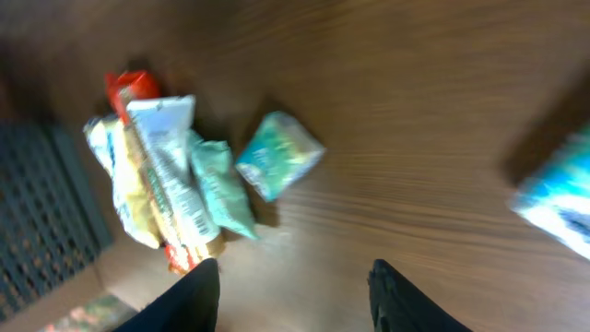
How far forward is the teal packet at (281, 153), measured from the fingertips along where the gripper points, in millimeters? 160 mm.
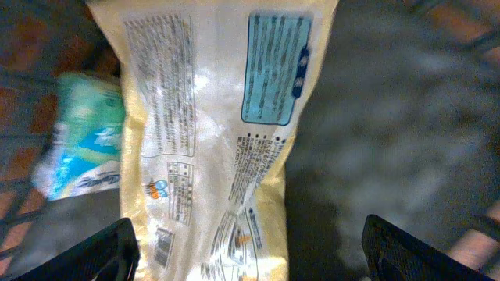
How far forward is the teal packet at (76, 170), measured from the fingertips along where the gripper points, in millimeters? 48 mm.
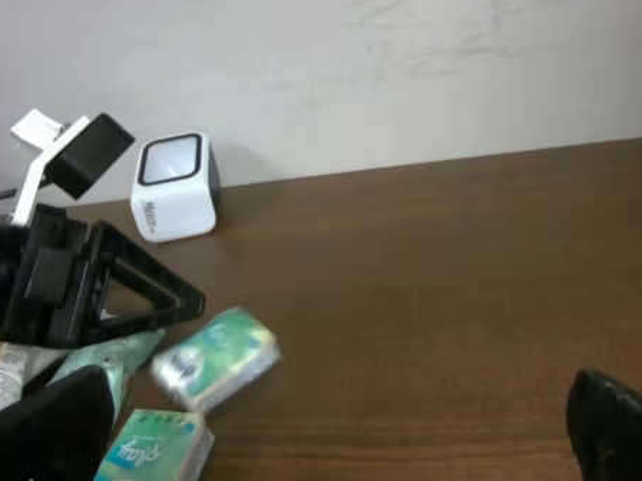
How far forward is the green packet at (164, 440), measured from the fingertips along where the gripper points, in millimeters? 116 mm.
